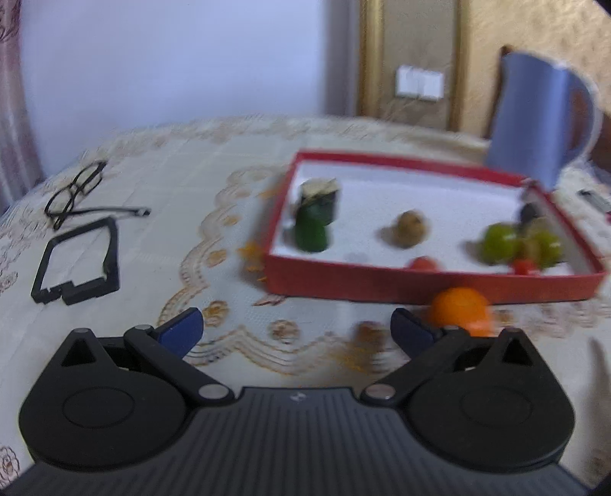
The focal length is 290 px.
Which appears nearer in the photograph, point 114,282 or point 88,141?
point 114,282

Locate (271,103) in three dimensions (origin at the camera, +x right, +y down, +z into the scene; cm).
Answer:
(-8.4, -43.9, 82.6)

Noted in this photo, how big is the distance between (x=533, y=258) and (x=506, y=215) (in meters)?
0.101

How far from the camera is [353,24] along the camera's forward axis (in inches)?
25.96

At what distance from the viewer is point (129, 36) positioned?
606mm

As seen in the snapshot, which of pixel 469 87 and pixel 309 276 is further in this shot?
pixel 469 87

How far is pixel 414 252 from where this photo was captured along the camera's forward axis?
21.3 centimetres

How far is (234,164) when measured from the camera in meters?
0.365

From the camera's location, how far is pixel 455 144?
1.617ft

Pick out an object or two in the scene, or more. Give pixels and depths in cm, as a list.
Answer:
- orange (460, 309): 13.2 cm

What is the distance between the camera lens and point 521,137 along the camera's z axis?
32.3 cm

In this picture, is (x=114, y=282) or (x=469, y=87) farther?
(x=469, y=87)

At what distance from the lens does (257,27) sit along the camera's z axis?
0.679 m

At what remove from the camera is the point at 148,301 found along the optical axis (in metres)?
0.174

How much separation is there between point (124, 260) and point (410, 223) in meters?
0.233

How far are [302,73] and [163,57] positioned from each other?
447 mm

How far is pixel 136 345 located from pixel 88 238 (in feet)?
0.743

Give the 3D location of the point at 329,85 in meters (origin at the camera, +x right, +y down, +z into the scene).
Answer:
(0.101, -0.502, 0.815)
